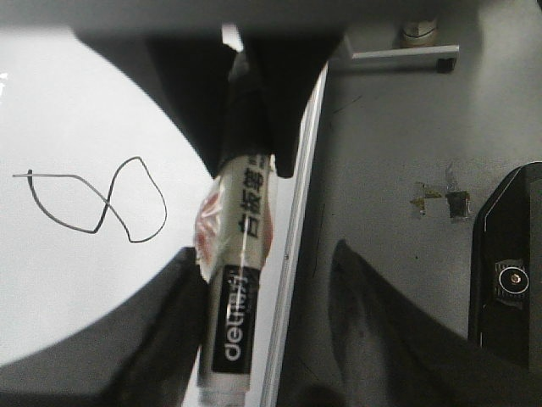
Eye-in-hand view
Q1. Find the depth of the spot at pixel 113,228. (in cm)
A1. 34.1 centimeters, roughly.

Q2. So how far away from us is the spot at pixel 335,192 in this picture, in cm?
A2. Somewhere near 119.2 centimeters.

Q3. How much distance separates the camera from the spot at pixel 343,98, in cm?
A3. The camera is 132.5 centimeters from the spot at pixel 343,98.

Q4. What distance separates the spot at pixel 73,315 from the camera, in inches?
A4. About 12.4 inches from the camera.

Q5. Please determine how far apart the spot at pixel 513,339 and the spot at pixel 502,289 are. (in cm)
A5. It's about 9.3 centimeters.

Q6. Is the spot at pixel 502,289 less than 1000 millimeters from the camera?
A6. Yep

